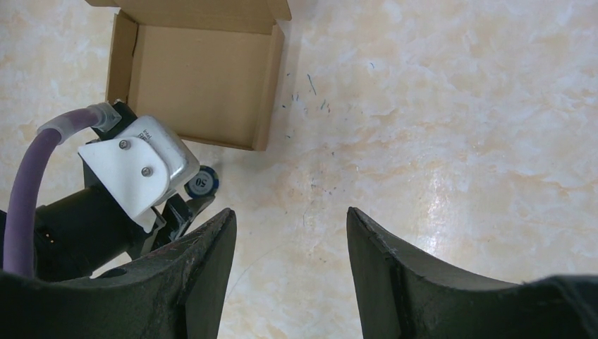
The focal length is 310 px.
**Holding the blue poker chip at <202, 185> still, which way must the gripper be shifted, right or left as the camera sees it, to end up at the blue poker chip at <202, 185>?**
left

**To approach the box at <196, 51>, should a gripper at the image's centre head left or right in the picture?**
left

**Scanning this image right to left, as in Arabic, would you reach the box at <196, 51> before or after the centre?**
after

